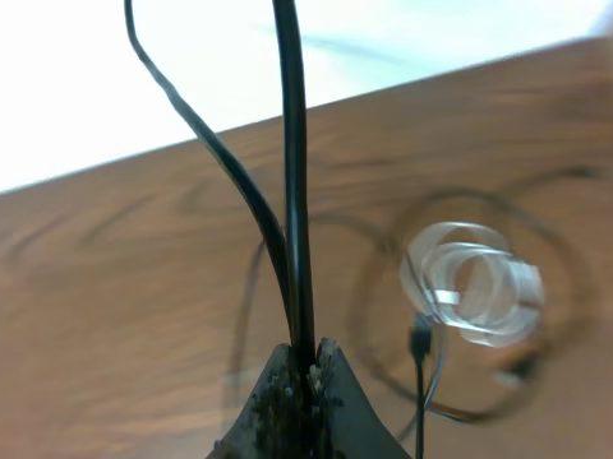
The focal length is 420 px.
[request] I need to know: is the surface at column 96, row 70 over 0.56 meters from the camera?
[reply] no
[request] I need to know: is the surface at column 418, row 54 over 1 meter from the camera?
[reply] no
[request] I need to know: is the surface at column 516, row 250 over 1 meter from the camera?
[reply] no
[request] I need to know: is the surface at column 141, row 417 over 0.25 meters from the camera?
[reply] yes
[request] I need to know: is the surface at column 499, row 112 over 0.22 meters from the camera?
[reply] yes
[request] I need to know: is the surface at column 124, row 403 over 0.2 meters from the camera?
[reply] yes
